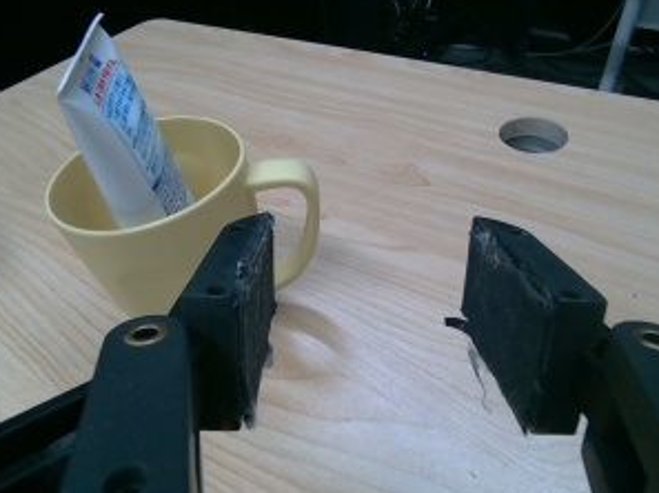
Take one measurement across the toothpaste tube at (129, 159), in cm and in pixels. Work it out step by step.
Real size ≈ 6.4 cm
Endpoints: (77, 54), (159, 219)
Size in the image = √((159 − 77)² + (219 − 54)²) = 184 px
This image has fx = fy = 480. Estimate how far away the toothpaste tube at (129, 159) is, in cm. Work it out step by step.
Distance from the camera = focal length × real size / size in the image = 480 × 6.4 / 184 = 16.7 cm
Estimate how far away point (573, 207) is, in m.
0.30
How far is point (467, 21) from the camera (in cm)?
182.9
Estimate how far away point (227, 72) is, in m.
0.51
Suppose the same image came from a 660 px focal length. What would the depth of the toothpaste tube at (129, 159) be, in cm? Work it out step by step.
Distance from the camera = focal length × real size / size in the image = 660 × 6.4 / 184 = 23.0 cm
